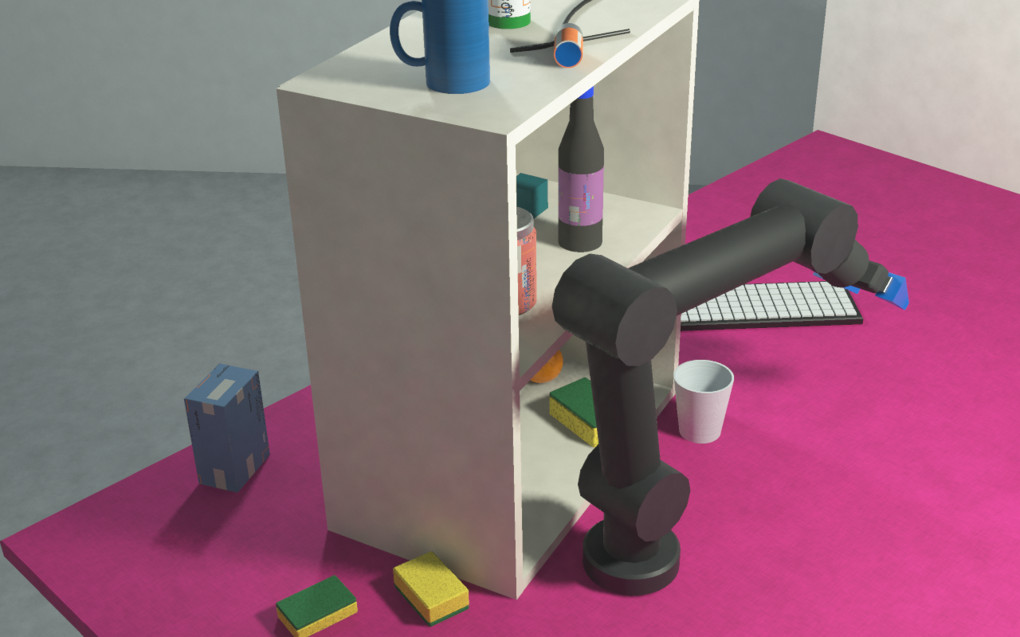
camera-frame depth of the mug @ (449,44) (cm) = 142
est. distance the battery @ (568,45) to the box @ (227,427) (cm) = 72
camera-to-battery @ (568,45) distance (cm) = 149
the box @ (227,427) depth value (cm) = 181
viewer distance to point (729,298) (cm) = 227
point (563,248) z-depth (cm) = 179
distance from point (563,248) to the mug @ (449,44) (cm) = 44
